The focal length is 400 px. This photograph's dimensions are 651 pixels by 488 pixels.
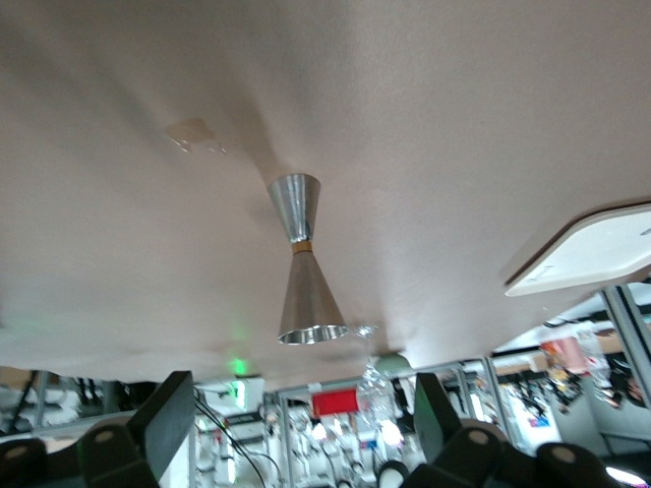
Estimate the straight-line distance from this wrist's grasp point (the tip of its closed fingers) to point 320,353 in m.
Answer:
0.939

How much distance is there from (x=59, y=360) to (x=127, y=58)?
0.725 meters

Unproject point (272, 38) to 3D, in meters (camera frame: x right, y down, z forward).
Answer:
(-0.027, -0.099, 0.184)

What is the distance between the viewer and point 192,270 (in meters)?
0.428

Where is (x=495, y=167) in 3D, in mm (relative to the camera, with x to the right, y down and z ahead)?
(136, -66, 320)

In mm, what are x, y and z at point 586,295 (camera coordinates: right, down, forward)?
(585, 107, 887)

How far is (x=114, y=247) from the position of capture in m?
0.353

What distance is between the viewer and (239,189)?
298 millimetres

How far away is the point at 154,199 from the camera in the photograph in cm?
29.3

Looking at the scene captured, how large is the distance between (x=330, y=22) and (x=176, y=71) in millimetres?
79

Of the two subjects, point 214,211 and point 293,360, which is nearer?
point 214,211

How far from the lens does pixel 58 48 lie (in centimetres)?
17.4

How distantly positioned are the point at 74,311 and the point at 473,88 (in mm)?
507

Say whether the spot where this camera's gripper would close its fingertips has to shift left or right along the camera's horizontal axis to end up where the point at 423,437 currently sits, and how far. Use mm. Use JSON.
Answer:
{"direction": "right", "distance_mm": 43}

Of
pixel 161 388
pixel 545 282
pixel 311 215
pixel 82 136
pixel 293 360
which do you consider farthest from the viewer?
pixel 293 360

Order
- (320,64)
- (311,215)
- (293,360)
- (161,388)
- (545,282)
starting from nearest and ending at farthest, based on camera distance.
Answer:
(161,388)
(320,64)
(311,215)
(545,282)
(293,360)

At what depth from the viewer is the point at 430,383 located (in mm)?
140

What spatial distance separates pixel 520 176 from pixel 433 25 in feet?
0.631

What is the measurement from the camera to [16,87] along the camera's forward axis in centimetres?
19.0

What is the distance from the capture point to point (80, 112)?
208 millimetres

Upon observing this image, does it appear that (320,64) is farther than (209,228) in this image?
No

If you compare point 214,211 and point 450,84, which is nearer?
point 450,84

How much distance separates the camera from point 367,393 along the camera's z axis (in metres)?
0.825

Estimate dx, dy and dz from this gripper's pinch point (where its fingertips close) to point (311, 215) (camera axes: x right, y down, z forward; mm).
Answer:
(-2, -87, 131)

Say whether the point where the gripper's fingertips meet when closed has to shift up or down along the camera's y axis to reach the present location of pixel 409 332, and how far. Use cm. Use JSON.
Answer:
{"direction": "down", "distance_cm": 15.0}

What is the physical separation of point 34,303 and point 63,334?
0.148 metres

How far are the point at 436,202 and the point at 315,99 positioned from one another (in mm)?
180
